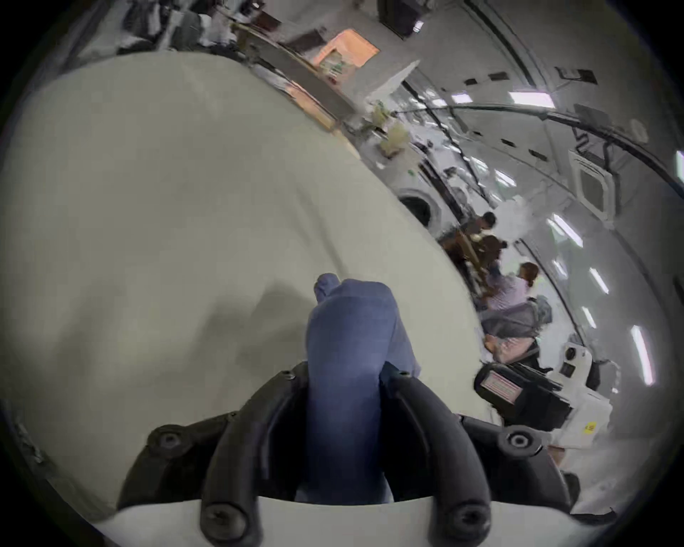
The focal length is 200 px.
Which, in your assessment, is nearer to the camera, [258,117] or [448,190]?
[258,117]

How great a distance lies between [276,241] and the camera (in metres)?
0.218

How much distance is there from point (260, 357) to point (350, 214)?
33.0 cm

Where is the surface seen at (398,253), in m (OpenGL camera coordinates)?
(0.142, 0.052, -0.504)

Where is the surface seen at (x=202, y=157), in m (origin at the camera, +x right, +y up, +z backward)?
(-0.170, 0.143, -0.183)

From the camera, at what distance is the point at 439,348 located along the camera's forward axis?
41.9 centimetres

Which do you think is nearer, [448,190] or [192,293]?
[192,293]

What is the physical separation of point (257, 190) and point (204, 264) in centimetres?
13.1

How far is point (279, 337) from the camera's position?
169mm

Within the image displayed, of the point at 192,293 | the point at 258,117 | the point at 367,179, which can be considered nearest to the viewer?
the point at 192,293

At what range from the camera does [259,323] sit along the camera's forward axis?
0.530 ft

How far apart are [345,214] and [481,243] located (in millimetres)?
1617

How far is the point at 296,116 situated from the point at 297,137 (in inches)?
8.75

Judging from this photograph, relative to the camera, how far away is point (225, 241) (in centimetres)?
16.9

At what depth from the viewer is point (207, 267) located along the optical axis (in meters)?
0.147

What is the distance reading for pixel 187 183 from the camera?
157 millimetres

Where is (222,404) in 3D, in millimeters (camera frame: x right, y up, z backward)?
(-84, -91, -107)

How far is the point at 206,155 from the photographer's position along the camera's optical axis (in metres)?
0.188

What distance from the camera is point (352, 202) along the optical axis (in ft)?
1.464

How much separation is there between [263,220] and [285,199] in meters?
0.065

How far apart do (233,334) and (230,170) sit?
0.657 feet

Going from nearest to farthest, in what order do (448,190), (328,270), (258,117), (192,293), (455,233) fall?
(192,293), (328,270), (258,117), (448,190), (455,233)

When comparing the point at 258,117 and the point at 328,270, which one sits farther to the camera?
the point at 258,117
